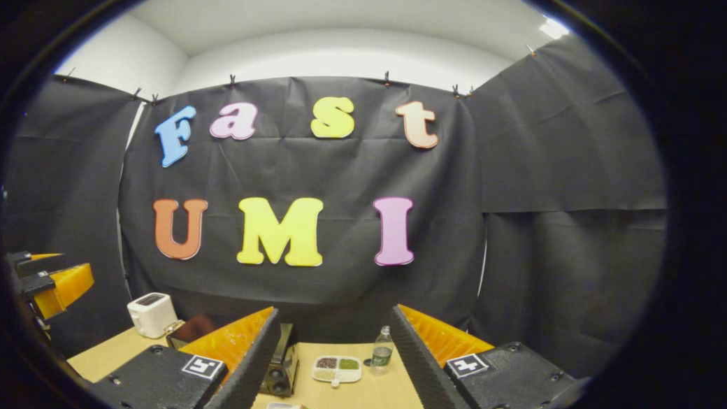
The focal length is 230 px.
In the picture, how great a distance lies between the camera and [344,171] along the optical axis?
914 millimetres

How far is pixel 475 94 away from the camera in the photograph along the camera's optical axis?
3.164ft

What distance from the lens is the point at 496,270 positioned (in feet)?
2.696

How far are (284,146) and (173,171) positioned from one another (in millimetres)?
560

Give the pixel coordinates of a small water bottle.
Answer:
(381, 351)

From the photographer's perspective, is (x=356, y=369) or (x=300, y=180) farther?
(x=300, y=180)

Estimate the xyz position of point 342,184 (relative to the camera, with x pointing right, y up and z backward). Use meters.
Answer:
(-0.082, 0.090, -0.902)

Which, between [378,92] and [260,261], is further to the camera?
[378,92]

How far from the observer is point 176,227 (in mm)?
718

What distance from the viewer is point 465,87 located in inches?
43.28

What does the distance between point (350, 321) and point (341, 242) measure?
38.8 centimetres

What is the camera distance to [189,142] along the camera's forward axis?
779 millimetres

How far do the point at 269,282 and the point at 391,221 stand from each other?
56.0 centimetres

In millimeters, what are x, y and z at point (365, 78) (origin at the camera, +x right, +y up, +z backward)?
(39, 738, -982)

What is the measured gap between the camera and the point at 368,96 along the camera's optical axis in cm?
97.6

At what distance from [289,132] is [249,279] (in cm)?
72.3

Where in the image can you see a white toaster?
[152,314]

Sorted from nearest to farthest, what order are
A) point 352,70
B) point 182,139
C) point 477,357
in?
1. point 477,357
2. point 182,139
3. point 352,70

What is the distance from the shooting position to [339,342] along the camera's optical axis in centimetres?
79.3
